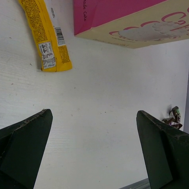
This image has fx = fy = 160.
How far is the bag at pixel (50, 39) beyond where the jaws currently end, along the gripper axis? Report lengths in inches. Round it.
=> 6 in
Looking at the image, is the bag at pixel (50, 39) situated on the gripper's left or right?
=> left
